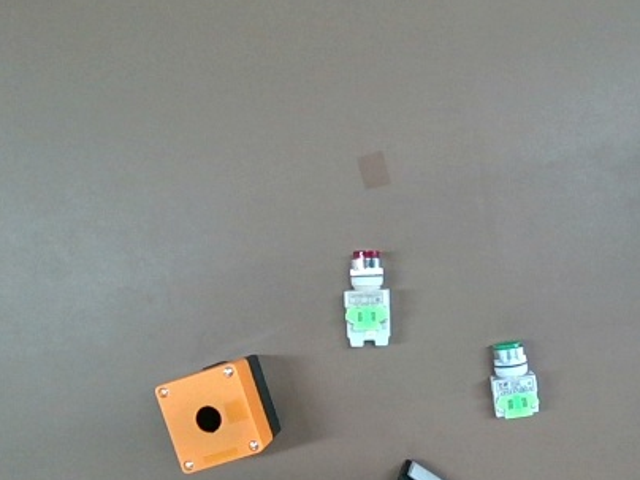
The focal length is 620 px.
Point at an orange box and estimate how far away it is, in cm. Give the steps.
Pixel: (220, 417)
Endpoints: (169, 431), (269, 397)
Size in pixels = √((269 − 169)² + (431 − 397)²) = 106 px
True size ≈ 8.6 cm
Depth = focal length × true size ÷ size in pixels = 620 × 8.6 ÷ 106 = 50.3 cm
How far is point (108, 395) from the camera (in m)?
0.565
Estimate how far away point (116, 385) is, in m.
0.564
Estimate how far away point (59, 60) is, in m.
0.544
